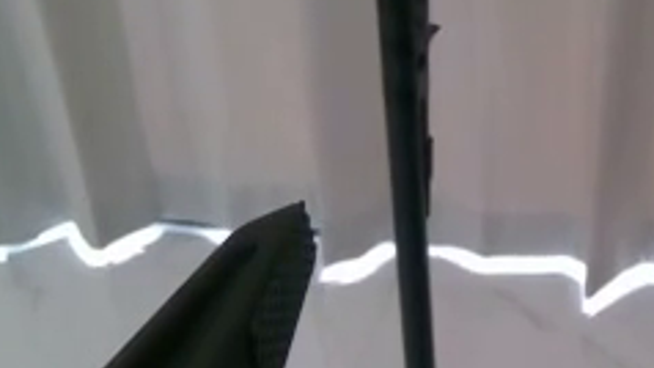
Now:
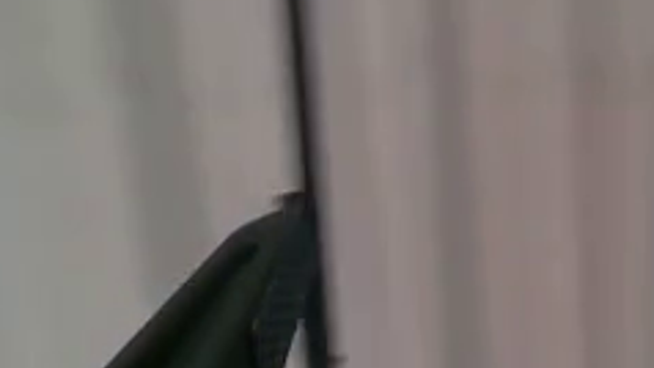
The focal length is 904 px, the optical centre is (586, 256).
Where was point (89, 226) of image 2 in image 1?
out of view
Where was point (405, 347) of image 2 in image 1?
[566, 87]
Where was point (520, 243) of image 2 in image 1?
out of view
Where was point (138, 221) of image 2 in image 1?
out of view
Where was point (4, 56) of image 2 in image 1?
out of view
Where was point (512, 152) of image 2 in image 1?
out of view
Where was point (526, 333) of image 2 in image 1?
out of view
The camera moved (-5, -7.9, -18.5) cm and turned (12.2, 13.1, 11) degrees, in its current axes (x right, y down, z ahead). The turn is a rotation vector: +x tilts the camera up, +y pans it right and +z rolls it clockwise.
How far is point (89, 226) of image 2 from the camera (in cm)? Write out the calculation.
Same point in image 1: out of view, so can't triangulate
Estimated depth ≈ 127.7 cm
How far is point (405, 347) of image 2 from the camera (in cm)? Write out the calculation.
Same point in image 1: (566, 87)
Lens distortion: small
With the camera's turn undone = (566, 87) rotated by (-12.2, -13.1, -11) degrees = (343, 306)
Disparity in x = 343 - 405 = -62 px
Pixels from centre = 343 - 586 = -243 px
Depth = (focal length × move right - pixels from centre × move ahead) / disparity = (904 × (-5) - (-243) × (-18.5)) / (-62) = (-4520 - 4495.5) / (-62) = -9015.5 / (-62) = 145.4 cm
